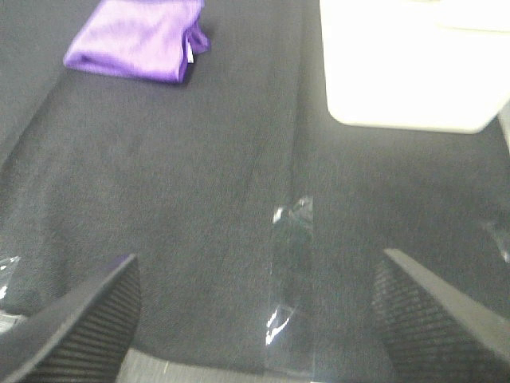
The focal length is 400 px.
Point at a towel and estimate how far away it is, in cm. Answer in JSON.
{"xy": [144, 39], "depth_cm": 58.5}
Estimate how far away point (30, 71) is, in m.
0.560
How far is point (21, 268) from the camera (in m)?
0.400
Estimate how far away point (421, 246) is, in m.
0.432
